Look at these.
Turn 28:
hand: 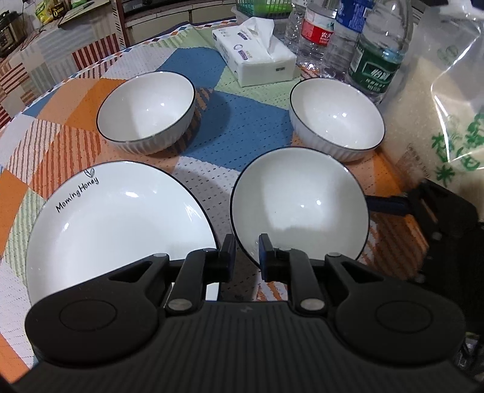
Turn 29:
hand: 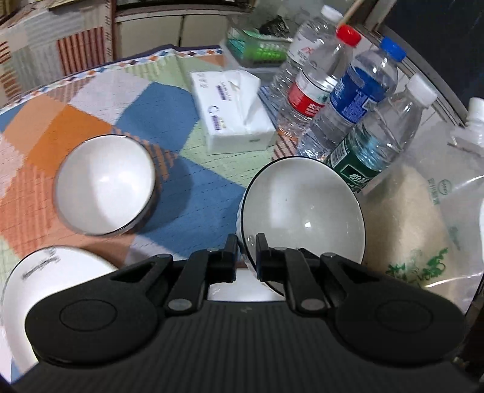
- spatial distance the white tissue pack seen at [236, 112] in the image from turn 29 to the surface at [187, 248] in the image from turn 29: 0.184m.
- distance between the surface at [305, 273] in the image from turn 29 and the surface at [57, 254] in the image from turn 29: 0.231m.
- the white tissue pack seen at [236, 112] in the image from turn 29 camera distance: 0.290m.
